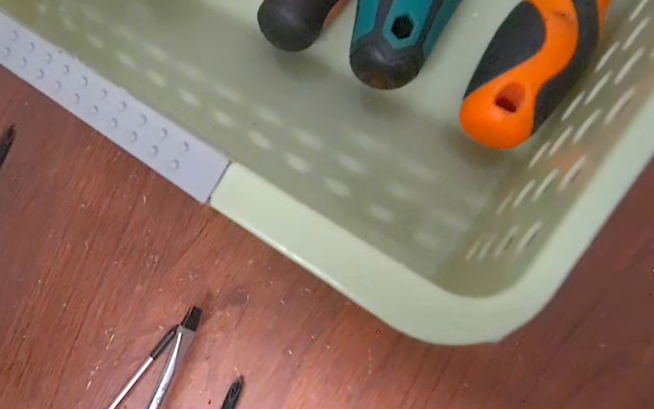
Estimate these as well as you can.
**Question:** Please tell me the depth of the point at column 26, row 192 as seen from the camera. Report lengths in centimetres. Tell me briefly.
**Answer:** I'd estimate 21.2 cm.

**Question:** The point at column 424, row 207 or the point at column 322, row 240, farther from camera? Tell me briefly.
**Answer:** It would be the point at column 424, row 207.

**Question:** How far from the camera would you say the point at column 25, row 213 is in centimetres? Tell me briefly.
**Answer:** Estimated at 21.1 cm.

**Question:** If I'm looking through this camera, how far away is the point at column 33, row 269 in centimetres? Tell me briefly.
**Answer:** About 20.7 cm.

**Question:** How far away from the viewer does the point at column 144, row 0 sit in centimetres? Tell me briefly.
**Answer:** 21.8 cm, roughly.

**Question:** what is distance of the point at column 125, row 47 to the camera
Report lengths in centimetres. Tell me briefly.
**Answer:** The camera is 21.7 cm from the point at column 125, row 47.

